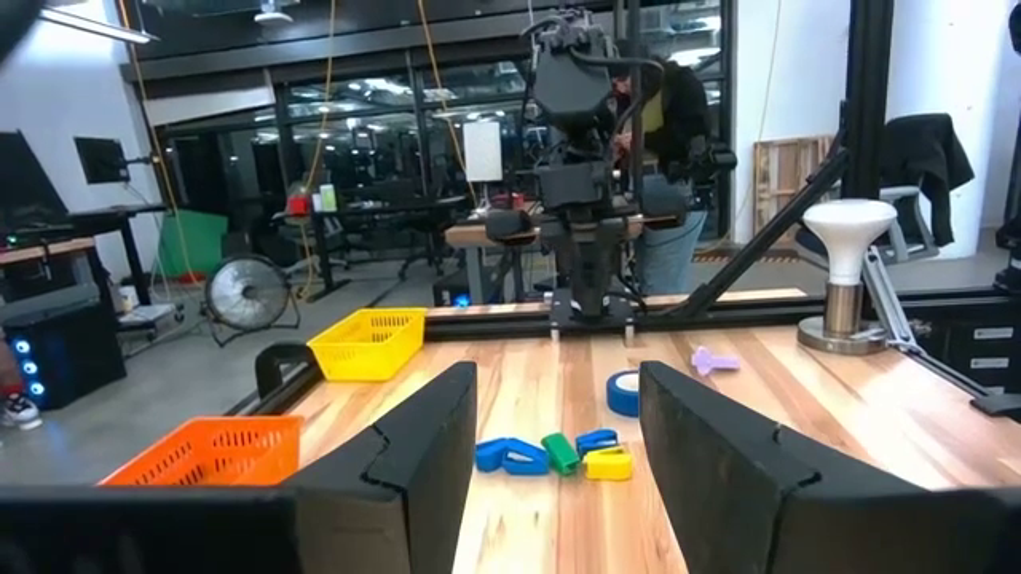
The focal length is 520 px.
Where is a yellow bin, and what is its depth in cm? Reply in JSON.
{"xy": [362, 349], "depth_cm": 65.6}
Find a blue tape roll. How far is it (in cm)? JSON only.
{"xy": [622, 385], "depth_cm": 56.3}
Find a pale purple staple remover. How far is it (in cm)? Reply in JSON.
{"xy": [707, 364], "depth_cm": 61.4}
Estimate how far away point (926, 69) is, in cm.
318.6
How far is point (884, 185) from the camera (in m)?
2.590
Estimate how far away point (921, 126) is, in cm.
251.4
